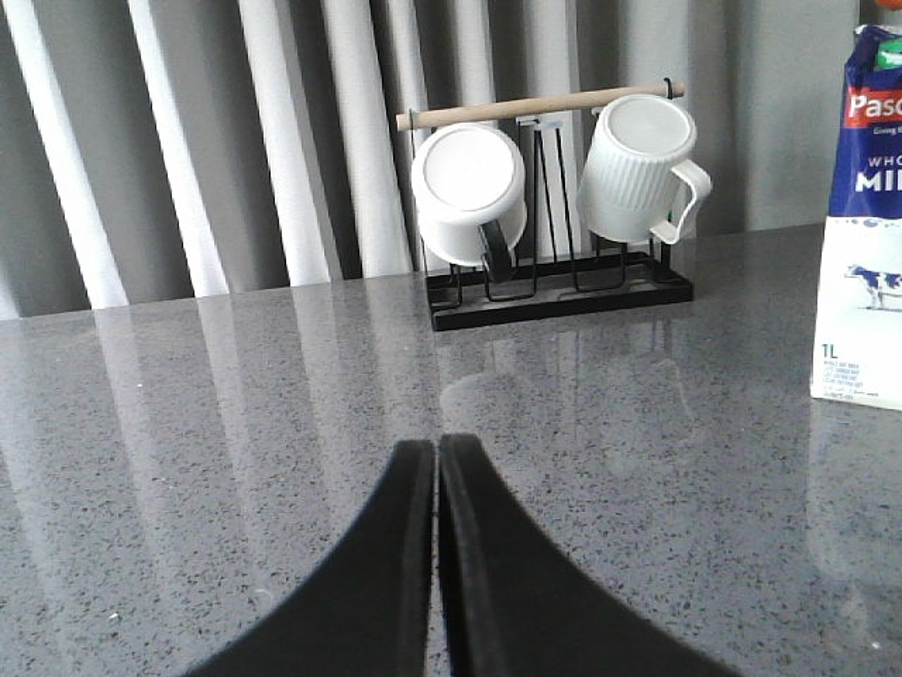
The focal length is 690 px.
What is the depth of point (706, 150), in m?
0.800
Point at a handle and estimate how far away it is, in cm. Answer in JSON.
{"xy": [496, 257], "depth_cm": 53.7}
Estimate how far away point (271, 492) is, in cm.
37.2
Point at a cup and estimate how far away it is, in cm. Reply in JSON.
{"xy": [643, 140], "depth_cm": 53.9}
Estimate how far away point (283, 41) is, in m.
0.702
